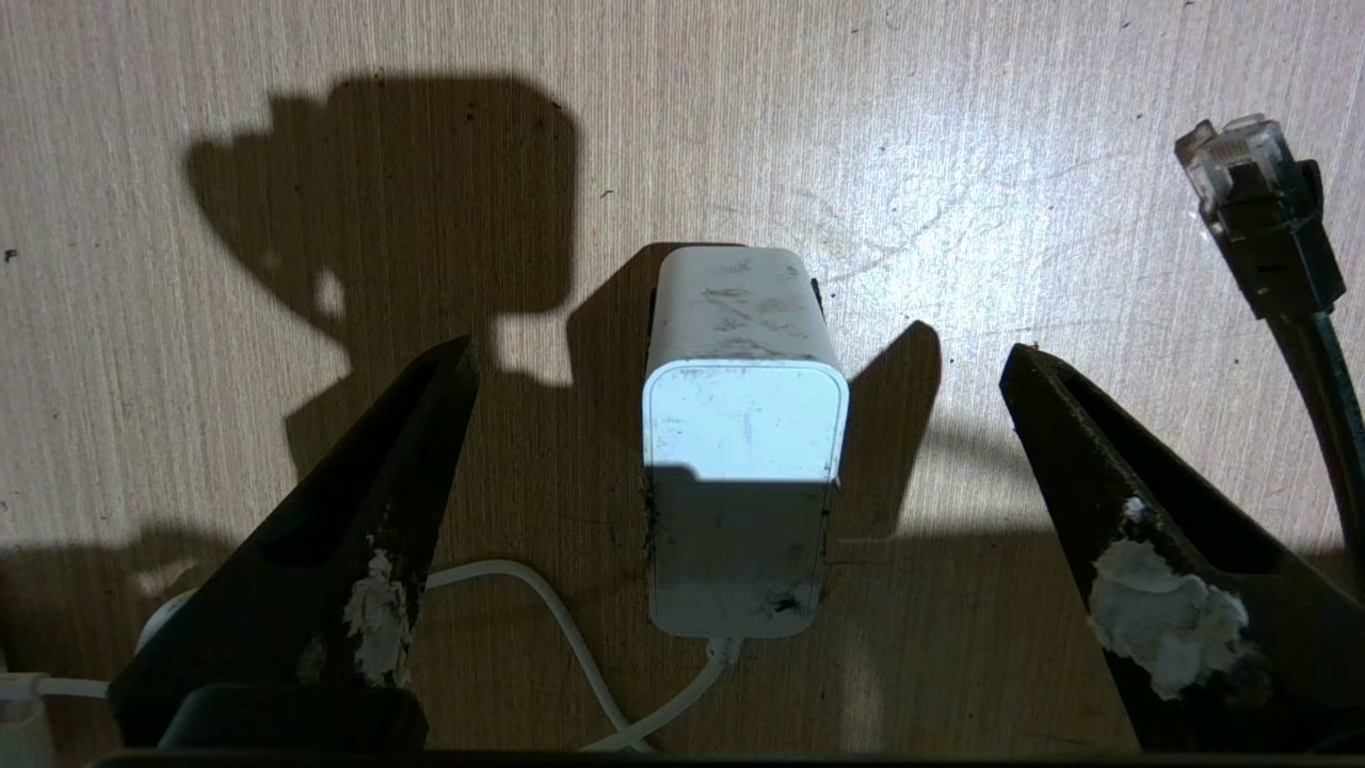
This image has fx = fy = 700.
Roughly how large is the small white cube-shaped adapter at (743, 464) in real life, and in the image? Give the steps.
Actual size ~ 6.4 cm
Edge pixels: (741, 636), (747, 247)
Size in pixels = sqrt((747 - 741)**2 + (636 - 247)**2) = 389 px
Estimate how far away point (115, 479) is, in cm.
15.4
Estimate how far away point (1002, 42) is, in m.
0.133
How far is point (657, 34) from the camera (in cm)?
13.1
